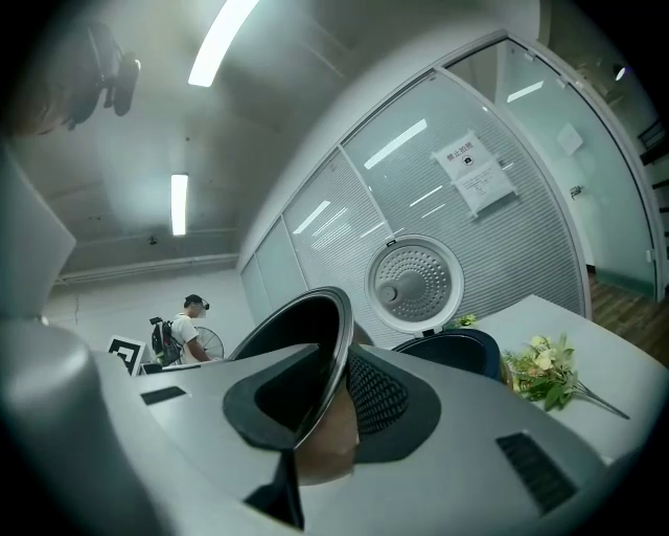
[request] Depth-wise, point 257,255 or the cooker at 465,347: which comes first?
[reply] the cooker at 465,347
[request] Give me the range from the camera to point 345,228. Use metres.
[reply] 1.33 meters
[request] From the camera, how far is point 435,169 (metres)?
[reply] 0.81 meters
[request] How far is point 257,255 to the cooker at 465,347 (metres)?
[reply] 2.79 meters
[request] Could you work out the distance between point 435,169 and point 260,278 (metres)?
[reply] 2.71 meters
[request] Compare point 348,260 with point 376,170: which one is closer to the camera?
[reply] point 376,170
